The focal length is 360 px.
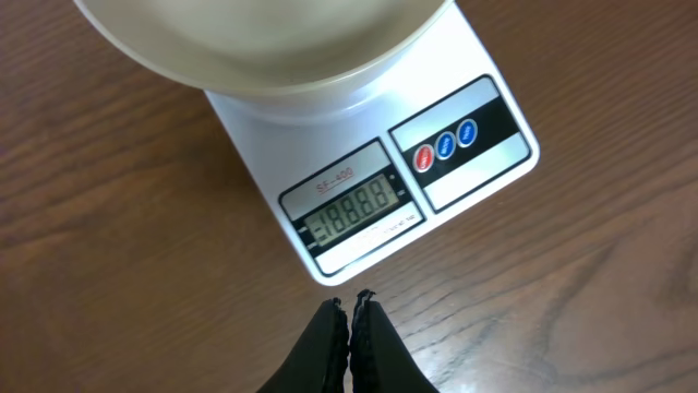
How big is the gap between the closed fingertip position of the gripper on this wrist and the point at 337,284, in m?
0.109

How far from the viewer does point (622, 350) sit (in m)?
0.209

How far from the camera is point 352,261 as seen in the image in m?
0.202

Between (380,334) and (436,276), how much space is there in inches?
5.89

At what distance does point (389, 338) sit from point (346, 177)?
0.439 ft

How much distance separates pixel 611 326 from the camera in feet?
0.690

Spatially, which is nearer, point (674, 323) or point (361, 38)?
point (361, 38)

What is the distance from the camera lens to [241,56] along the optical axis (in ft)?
0.604

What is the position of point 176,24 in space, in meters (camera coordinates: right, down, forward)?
(-0.088, -0.086, 0.175)

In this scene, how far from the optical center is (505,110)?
0.201 m

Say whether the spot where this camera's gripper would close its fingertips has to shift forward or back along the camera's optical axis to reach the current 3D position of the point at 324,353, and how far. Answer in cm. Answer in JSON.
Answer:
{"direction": "back", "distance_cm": 2.9}

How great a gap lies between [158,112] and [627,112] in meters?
0.295

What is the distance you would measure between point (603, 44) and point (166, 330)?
326mm

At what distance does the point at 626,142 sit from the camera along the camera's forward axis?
0.217 meters

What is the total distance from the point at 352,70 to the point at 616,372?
0.764ft

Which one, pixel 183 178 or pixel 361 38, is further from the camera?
pixel 183 178

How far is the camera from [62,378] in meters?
0.217

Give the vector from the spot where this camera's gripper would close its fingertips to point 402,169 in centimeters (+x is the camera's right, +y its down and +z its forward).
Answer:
(3.0, -4.9, 10.5)

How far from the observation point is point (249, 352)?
21.5 cm

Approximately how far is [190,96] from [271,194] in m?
0.090

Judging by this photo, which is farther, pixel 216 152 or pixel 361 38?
pixel 216 152

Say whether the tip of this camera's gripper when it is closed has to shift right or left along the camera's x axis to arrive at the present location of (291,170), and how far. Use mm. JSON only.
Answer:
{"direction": "left", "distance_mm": 33}

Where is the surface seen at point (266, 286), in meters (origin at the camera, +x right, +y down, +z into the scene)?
(-0.052, 0.055, 0.217)

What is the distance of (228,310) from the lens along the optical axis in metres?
0.216

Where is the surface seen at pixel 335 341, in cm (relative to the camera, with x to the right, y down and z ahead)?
(-0.4, 3.1, 7.5)
